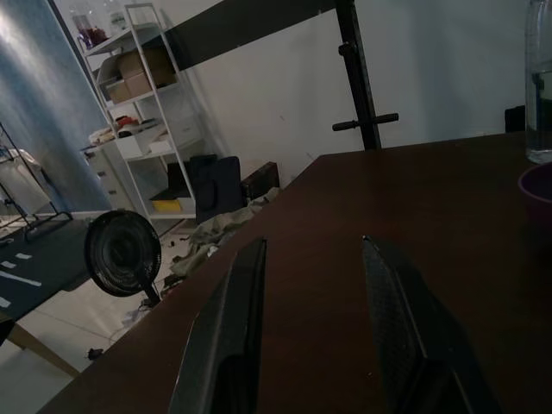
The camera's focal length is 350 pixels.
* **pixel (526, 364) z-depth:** 23.5 cm
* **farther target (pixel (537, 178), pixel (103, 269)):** pixel (103, 269)
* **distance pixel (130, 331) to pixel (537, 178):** 46.6 cm
